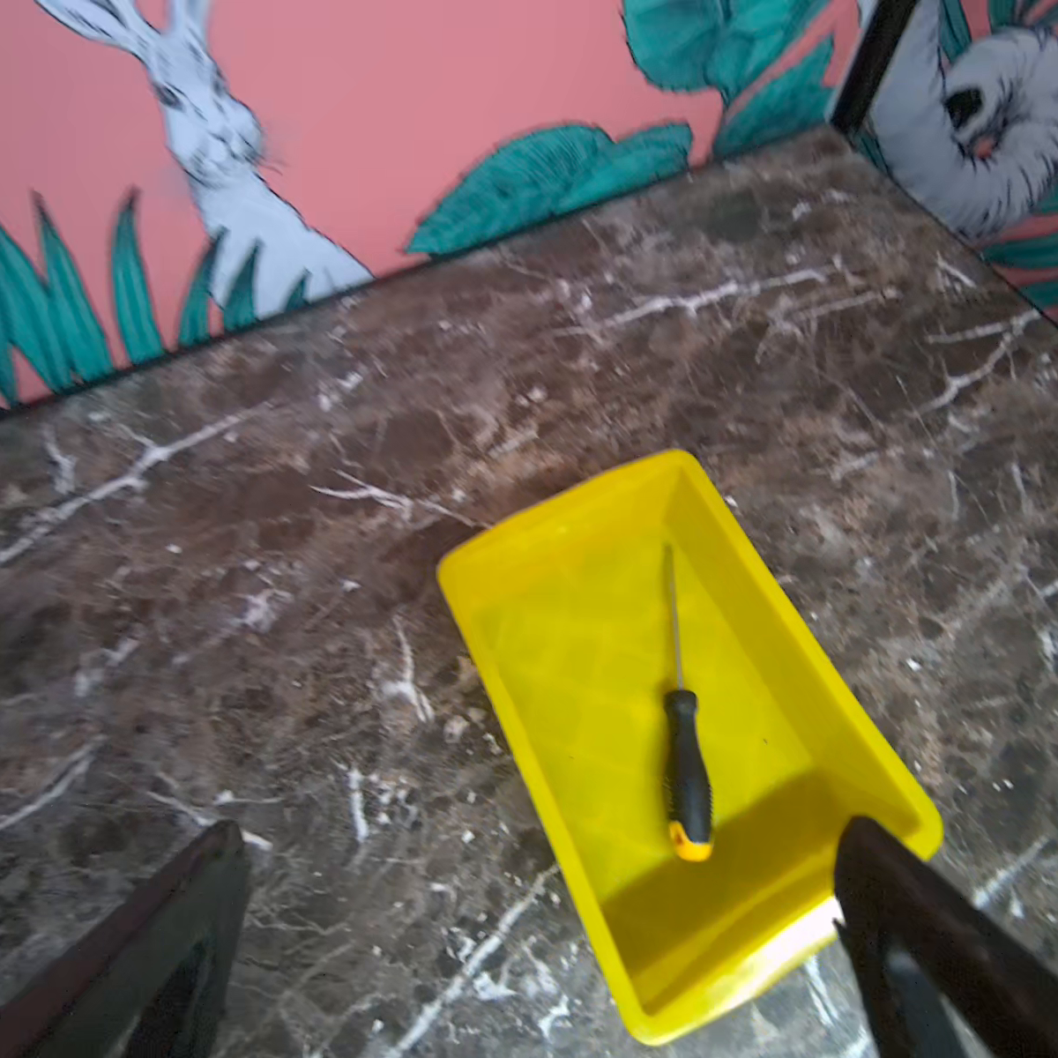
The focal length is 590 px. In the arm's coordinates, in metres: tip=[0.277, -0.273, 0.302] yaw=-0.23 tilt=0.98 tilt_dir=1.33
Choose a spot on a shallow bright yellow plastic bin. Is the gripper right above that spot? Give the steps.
Shallow bright yellow plastic bin: at (535, 659)
Where the gripper would land: (528, 869)
Error right in the image ≈ 0.005 m
Error up in the image ≈ 0.114 m
Image right, in the arm's axes = (cos(yaw), sin(yaw)) = (cos(-0.23), sin(-0.23)) = (0.974, -0.228)
Image up, in the arm's axes = (-sin(yaw), cos(yaw)) = (0.228, 0.974)
Move = error right * image right + error up * image up = 0.005 * (0.974, -0.228) + 0.114 * (0.228, 0.974) = (0.031, 0.110) m
Goal = tip + move = (0.277, -0.273) + (0.031, 0.110) = (0.308, -0.163) m
Distance to move = sqrt(0.031^2 + 0.110^2) = 0.114 m
Lined up (within 0.02 m)? 0.114 >= 0.02, so no
